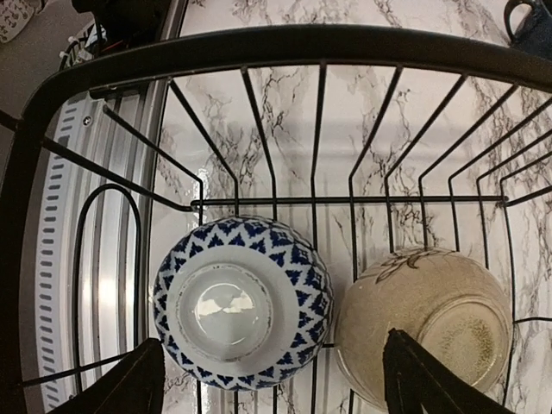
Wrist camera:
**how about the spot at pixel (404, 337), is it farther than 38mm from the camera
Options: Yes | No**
Yes

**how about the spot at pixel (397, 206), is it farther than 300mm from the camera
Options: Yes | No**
No

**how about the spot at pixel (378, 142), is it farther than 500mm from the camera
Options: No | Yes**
No

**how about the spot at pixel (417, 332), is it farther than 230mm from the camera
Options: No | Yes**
No

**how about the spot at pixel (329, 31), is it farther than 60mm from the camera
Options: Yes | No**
Yes

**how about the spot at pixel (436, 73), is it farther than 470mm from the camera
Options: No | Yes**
No

